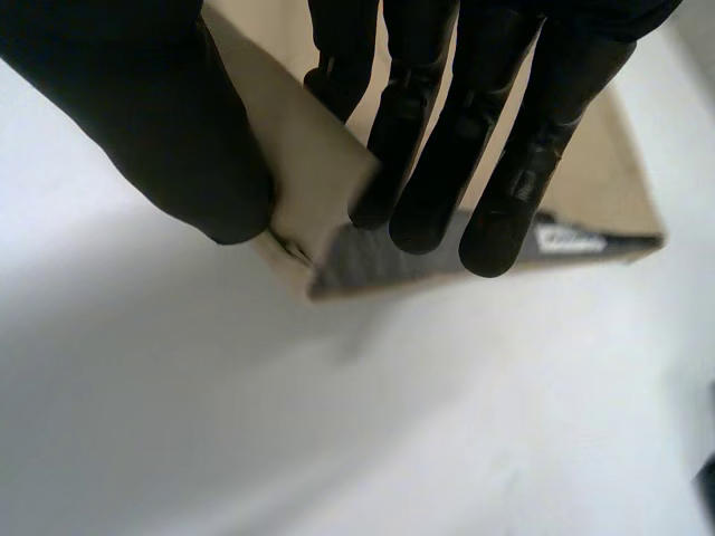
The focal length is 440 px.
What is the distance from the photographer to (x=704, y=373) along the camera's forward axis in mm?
323

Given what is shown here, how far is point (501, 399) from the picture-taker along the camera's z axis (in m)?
0.225

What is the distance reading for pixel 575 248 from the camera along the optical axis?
0.297 metres

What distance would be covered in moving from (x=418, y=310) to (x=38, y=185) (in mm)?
167

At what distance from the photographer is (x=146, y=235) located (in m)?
0.171

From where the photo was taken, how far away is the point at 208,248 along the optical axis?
181 millimetres

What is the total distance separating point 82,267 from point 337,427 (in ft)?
0.378

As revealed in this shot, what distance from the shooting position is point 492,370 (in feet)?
0.750

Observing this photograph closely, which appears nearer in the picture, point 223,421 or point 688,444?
point 223,421

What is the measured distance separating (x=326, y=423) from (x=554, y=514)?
0.434 feet

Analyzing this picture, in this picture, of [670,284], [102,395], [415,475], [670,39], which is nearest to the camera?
[102,395]

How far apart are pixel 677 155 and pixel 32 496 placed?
55.0cm

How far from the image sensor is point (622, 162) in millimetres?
371

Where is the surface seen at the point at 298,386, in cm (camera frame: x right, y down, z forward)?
(-2.2, 5.0, 18.0)

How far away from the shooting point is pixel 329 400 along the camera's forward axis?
0.184 metres

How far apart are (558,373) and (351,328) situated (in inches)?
5.25

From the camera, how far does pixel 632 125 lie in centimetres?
40.6

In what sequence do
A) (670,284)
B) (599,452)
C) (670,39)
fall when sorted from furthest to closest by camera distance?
(670,39)
(670,284)
(599,452)

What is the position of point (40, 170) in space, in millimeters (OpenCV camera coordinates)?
(-115, -35, 161)

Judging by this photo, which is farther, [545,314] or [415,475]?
[545,314]

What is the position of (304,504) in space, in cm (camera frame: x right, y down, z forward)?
(-1.9, 9.2, 16.7)

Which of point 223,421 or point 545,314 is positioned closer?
point 223,421

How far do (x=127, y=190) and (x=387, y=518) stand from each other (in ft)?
0.553
